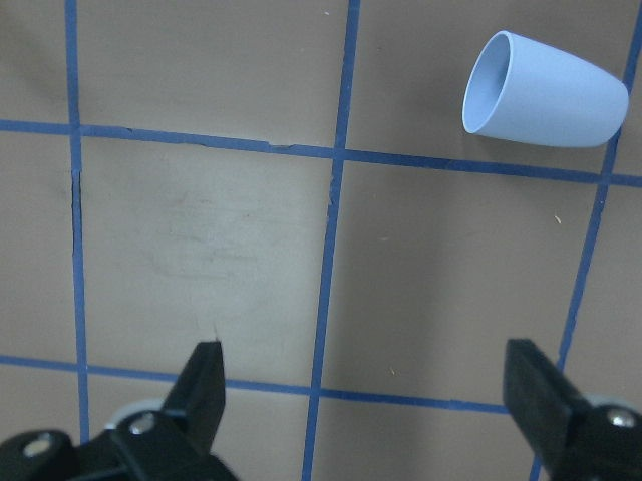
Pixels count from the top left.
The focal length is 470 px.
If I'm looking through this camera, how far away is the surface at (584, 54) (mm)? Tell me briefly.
It's about 397 mm away.
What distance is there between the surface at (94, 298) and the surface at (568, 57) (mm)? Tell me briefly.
Straight line: 464 mm.
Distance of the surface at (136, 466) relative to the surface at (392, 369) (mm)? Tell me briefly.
It comes to 407 mm.
